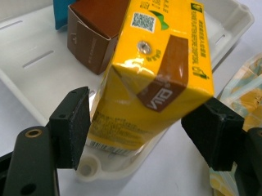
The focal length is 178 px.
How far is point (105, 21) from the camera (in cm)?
14.9
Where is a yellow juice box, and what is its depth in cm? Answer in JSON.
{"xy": [150, 77], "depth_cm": 6.2}
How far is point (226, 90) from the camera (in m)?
0.183
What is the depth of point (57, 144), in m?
0.071
